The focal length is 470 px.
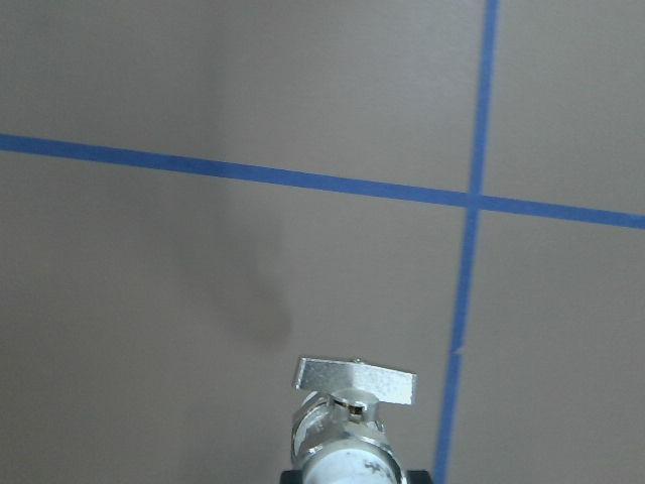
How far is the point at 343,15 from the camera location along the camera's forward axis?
0.33 metres

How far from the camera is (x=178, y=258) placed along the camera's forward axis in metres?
0.31

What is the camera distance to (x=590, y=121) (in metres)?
0.35

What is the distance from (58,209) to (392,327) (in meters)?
0.23

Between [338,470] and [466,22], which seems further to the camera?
[466,22]

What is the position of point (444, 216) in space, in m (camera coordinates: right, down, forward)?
(0.088, -0.020, 0.335)

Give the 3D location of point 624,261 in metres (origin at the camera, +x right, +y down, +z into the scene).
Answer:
(0.231, 0.013, 0.357)

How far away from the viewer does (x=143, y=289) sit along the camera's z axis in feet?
1.00

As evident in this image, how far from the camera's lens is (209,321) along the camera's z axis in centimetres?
31.0

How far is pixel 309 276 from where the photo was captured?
320 mm

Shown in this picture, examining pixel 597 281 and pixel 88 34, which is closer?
pixel 88 34

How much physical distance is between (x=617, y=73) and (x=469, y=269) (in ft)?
0.63

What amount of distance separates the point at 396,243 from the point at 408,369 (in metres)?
0.09

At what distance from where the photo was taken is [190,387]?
0.31m

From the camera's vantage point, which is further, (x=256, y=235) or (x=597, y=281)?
(x=597, y=281)

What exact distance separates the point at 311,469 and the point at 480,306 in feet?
0.69

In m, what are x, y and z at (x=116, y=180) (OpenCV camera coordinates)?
(-0.133, -0.041, 0.301)

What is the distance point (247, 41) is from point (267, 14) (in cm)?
2.4

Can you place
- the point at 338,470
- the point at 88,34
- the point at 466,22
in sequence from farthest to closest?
the point at 466,22
the point at 88,34
the point at 338,470

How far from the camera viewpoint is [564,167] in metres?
0.35

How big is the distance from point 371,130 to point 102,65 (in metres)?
0.18

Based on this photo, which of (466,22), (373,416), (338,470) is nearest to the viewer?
(338,470)

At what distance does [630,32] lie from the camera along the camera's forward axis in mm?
359
